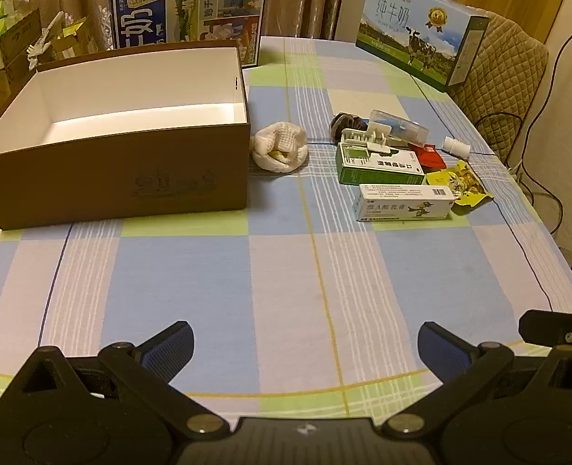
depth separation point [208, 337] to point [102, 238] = 5.9cm
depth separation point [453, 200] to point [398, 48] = 31.3cm
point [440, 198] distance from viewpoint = 39.1cm
